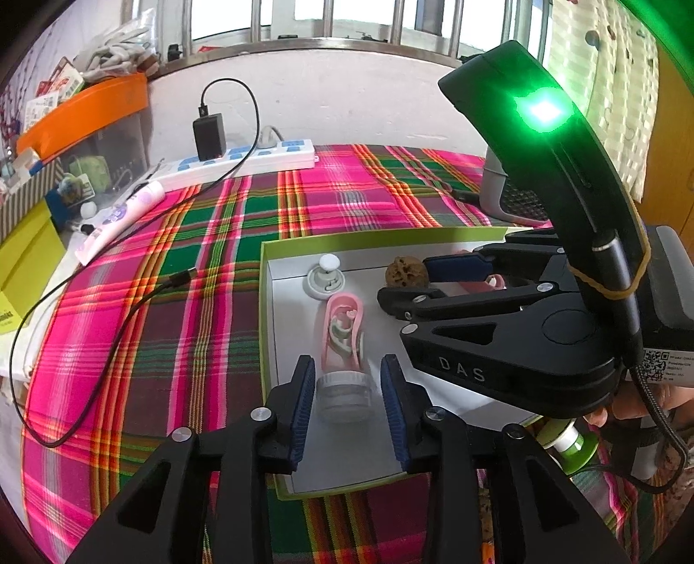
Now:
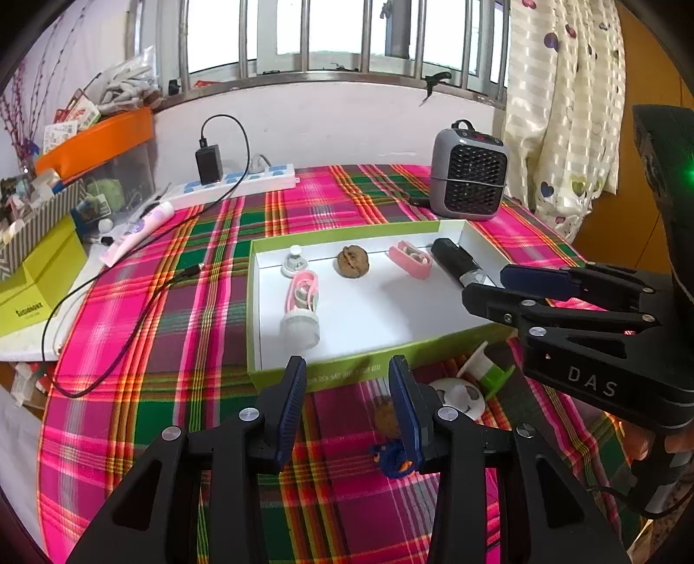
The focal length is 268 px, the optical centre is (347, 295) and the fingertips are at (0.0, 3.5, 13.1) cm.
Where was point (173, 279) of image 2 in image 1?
[155, 289]
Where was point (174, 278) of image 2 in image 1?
[157, 288]
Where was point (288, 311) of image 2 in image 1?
[324, 364]
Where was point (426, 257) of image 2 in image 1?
[493, 277]
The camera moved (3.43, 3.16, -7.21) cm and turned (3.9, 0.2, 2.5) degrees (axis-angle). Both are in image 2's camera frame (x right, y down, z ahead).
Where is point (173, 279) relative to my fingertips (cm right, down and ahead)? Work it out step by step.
In image 1: (155, 289)
Lens distortion: too large to triangulate
Depth ≈ 23.7 cm
Right of the camera ≈ -18.2 cm
Down from the camera ≈ -1.7 cm
From the fingertips = (right, down, depth) − fingertips = (-18.2, -1.7, 23.7) − (0.0, 3.5, 13.1) = (-18.2, -5.2, 10.6) cm
Between the fingers? no
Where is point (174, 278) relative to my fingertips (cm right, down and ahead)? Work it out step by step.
In image 1: (157, 288)
Lens distortion: too large to triangulate
Depth ≈ 23.7 cm
Right of the camera ≈ -18.1 cm
Down from the camera ≈ -1.8 cm
From the fingertips = (right, down, depth) − fingertips = (-18.1, -1.8, 23.7) − (0.0, 3.5, 13.1) = (-18.1, -5.3, 10.6) cm
Between the fingers? no
